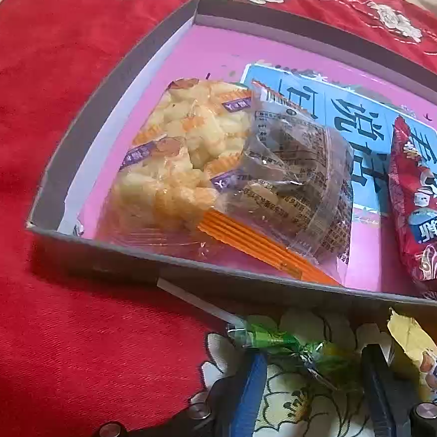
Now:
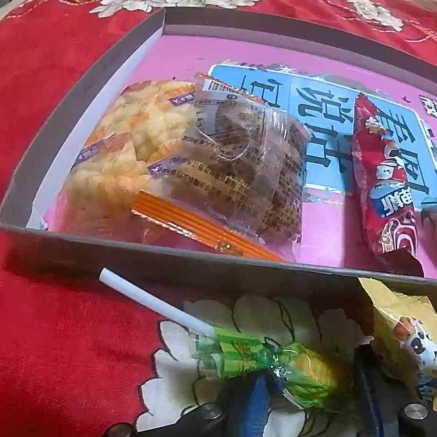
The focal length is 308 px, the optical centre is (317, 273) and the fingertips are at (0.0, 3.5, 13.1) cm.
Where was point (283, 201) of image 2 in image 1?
[339, 225]
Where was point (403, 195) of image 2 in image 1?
out of view
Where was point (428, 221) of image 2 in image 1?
out of view
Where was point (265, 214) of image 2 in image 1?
[322, 236]
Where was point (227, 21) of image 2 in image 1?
[257, 17]
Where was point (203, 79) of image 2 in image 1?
[259, 87]
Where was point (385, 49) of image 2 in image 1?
[409, 63]
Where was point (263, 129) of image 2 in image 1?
[325, 152]
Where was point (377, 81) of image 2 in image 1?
[402, 97]
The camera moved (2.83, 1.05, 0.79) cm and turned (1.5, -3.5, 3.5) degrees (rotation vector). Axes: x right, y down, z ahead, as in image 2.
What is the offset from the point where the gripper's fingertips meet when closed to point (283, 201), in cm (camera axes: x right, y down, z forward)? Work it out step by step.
In image 1: (339, 225)
Lens distortion: small
Corrected for the turn = (339, 225) rotated by (-1.5, 3.5, -3.5) degrees = (355, 231)
Parallax in x = 355 − 283 = 72 px
Pixels from centre = 355 − 317 = 38 px
Depth = (focal length × move right − pixels from centre × move ahead) ÷ parallax = (308 × 2.83 − 38 × 0.79) ÷ 72 = (871.64 − 30.02) ÷ 72 = 841.62 ÷ 72 = 11.7 cm
Right of the camera = (x − centre x) × depth ÷ focal length = (283 − 317) × 11.7 ÷ 308 = -1.3 cm
Down from the camera = (y − centre y) × depth ÷ focal length = (201 − 273) × 11.7 ÷ 308 = -2.7 cm
Offset = (right, down, depth) − fingertips = (-1.3, -2.7, 11.7) − (0.0, 3.5, 13.1) = (-1.3, -6.2, -1.4) cm
If I closed now, would that point be between the fingertips? no
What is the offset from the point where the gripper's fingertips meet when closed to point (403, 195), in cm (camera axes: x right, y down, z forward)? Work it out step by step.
In image 1: out of view, so can't triangulate
Depth by eye ≈ 13.3 cm
Right of the camera ≈ 3.9 cm
Down from the camera ≈ -3.6 cm
Offset = (right, down, depth) − fingertips = (3.9, -3.6, 13.3) − (0.0, 3.5, 13.1) = (3.9, -7.1, 0.2) cm
If I closed now, would that point be between the fingertips? no
